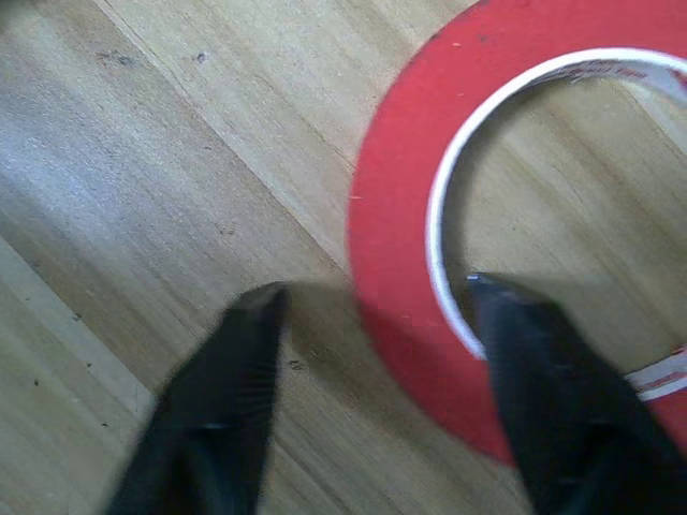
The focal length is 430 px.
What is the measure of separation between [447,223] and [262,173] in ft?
0.155

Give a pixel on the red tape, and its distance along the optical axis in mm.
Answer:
(516, 214), 104 mm

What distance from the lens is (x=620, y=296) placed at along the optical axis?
0.345 ft

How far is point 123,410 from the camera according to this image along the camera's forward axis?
0.361 ft

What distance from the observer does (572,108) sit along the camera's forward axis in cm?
10.2

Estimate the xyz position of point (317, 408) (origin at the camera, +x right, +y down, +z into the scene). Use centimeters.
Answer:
(-0.5, 3.9, 10.8)

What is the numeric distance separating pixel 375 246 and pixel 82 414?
8.9cm

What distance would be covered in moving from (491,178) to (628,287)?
0.044m

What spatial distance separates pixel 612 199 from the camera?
0.341 feet

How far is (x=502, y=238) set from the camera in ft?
0.342

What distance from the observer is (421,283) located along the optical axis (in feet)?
0.327

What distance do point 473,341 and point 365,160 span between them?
0.050 m

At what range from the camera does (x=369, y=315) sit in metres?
0.104

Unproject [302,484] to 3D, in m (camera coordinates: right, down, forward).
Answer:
(-0.009, 0.060, 0.110)

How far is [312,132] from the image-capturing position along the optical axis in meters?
0.105
